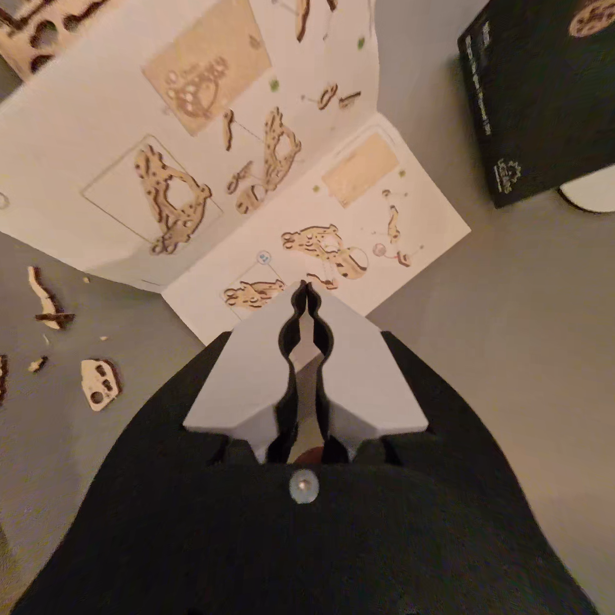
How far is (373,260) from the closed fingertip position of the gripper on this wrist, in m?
0.042

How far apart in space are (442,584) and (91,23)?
10.52 inches

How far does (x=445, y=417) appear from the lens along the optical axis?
66 millimetres

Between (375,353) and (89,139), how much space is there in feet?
0.380

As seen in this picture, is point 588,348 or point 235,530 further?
point 588,348

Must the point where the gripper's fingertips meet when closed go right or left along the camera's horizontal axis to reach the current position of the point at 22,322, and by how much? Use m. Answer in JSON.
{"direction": "left", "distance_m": 0.176}

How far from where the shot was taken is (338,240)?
0.155 meters

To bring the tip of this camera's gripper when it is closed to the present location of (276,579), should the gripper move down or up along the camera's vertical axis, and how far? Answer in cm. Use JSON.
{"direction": "down", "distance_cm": 5.6}

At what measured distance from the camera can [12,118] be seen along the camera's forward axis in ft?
0.239

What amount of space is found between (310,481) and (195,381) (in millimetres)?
43

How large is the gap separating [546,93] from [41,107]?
18.4 centimetres

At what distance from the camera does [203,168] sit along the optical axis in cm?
11.0

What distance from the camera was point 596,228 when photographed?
0.152 metres

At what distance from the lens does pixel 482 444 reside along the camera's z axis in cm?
6.1

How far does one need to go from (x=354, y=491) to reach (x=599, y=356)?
202 millimetres

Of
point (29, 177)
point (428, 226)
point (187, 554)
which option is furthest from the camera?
point (428, 226)

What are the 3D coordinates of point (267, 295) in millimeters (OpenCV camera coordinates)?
(-25, -8, 158)

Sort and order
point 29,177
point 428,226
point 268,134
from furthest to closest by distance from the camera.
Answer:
point 428,226 → point 268,134 → point 29,177

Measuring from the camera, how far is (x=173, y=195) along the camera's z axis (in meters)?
0.111

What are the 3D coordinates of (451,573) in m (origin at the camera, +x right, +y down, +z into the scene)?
(0.022, 0.041, 0.040)

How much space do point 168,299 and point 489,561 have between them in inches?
6.68

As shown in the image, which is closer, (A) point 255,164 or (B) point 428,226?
(A) point 255,164

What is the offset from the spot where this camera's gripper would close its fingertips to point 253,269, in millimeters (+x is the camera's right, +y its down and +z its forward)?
(-33, -8, 4)

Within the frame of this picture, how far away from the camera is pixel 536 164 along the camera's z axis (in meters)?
0.120

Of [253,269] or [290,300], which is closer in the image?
[290,300]

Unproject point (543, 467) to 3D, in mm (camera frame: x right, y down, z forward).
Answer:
(150, 102, 164)

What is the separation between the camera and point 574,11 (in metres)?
0.095
